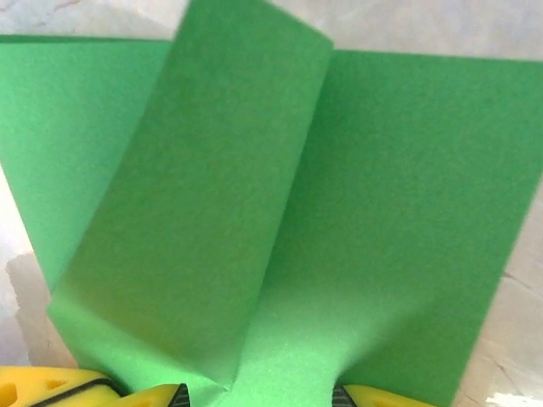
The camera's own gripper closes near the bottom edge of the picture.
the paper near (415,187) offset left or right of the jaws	right 2.4 centimetres
